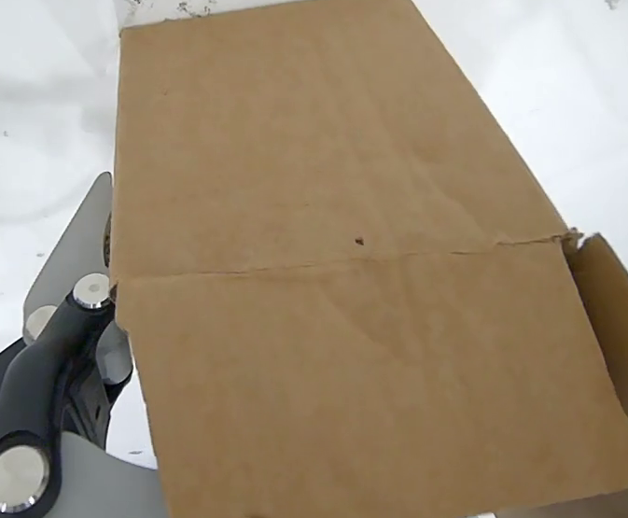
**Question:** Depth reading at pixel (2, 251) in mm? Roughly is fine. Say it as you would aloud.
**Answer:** One hundred eighty-five millimetres.

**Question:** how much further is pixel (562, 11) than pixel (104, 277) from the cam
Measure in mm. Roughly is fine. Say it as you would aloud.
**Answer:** Fifty-nine millimetres.

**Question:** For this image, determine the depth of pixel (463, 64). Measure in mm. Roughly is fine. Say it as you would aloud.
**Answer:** One hundred fifty-four millimetres.

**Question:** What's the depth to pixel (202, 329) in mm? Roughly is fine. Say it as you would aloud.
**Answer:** Sixty-five millimetres.

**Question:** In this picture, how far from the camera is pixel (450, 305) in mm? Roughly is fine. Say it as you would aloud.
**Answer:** Seventy-one millimetres.

